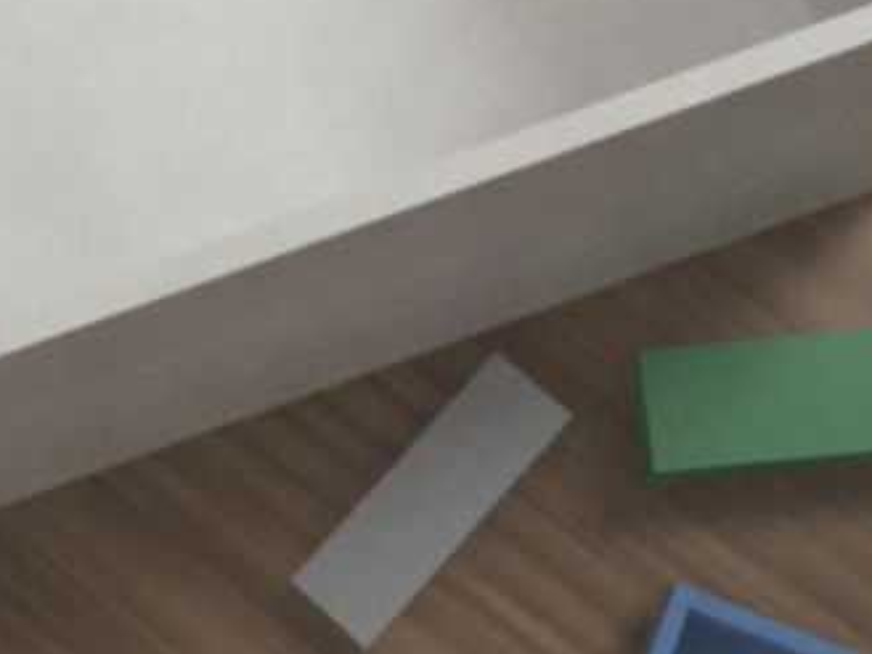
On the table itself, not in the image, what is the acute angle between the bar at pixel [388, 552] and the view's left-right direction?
49 deg

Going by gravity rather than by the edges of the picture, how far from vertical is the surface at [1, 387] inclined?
0 deg

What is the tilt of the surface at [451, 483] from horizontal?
0 deg

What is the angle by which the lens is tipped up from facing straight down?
15 deg

